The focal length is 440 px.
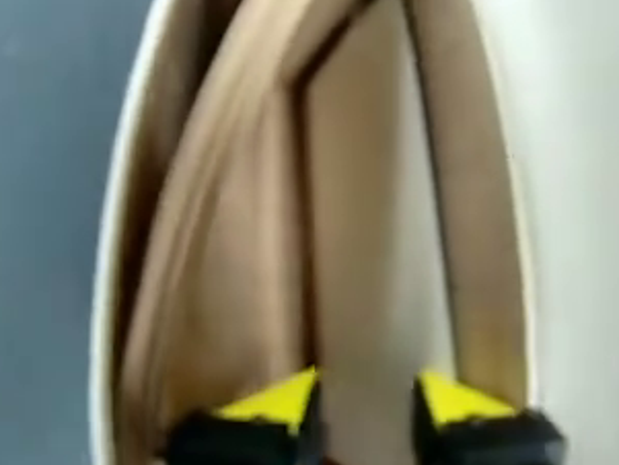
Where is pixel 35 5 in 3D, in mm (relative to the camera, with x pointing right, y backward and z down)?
(-134, -158, -103)

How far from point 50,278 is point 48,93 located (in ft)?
0.258

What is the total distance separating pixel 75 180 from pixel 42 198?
17 mm

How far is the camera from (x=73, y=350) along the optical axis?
16.0cm

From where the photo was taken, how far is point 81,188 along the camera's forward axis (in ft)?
0.545

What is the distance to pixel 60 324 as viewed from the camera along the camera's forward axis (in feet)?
0.521

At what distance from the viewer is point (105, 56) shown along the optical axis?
0.563 feet

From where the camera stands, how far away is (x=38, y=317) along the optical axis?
155 mm

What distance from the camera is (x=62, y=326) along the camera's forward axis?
159 millimetres

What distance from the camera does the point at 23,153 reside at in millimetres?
157

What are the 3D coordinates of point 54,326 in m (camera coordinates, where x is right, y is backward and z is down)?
(-0.107, -0.158, 0.039)

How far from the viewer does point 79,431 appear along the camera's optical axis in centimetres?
15.6
